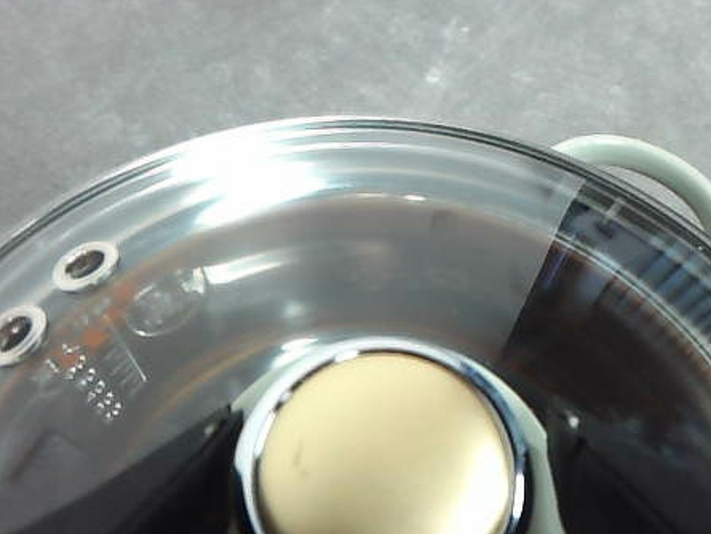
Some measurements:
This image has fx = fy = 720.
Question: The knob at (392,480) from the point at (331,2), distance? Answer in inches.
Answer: 16.0 inches

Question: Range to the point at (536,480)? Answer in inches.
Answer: 4.7 inches

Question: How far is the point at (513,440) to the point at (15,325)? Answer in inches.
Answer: 5.3 inches

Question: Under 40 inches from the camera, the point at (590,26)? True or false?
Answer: True

